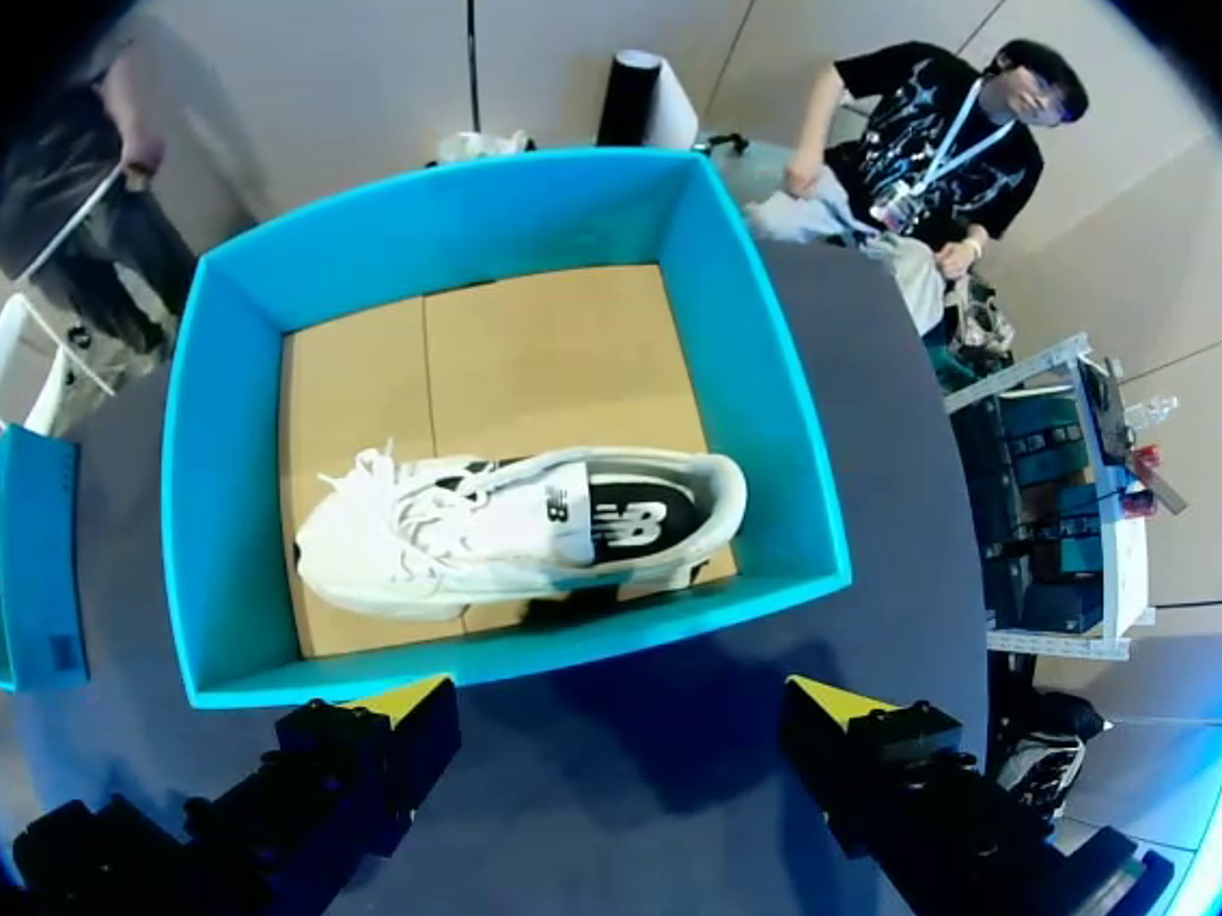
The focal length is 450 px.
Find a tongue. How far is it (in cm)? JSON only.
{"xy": [535, 518], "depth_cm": 22.7}
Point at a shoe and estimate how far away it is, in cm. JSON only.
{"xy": [425, 539], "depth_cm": 23.4}
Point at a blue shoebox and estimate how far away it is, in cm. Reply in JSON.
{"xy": [429, 231], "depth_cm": 26.0}
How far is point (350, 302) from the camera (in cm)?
30.3
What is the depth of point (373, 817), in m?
0.061
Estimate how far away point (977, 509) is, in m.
1.075
